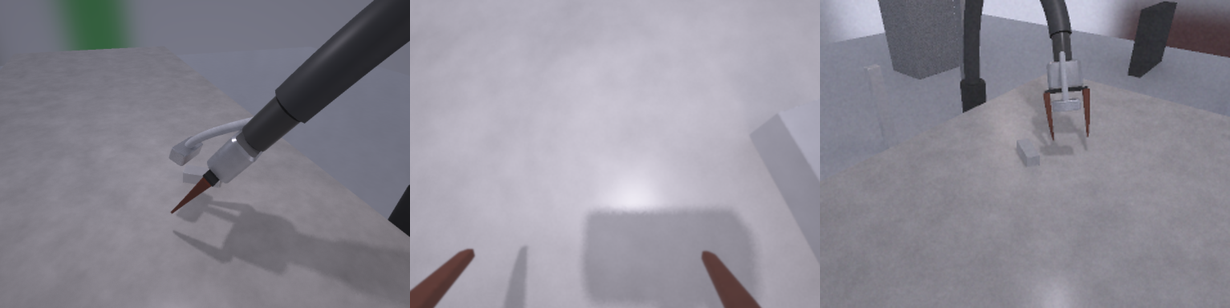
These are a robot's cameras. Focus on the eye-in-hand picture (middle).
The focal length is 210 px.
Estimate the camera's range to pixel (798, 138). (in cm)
8.7 centimetres.
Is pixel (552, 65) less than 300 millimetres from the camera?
Yes.
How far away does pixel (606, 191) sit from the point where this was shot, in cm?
11.7 centimetres.
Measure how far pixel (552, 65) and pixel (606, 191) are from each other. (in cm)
9.3 centimetres.
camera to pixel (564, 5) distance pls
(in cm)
16.0 centimetres.
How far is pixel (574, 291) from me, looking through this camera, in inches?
4.1 inches.
